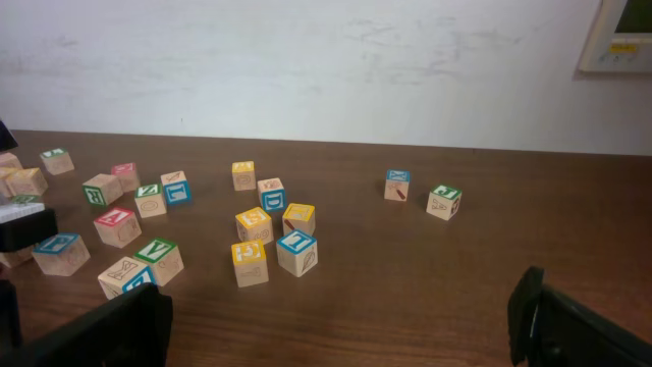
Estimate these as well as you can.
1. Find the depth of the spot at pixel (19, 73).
63 cm
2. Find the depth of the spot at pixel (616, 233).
39 cm
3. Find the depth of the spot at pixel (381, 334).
28 cm
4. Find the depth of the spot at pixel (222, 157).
58 cm
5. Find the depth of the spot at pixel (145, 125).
66 cm
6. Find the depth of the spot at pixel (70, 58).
60 cm
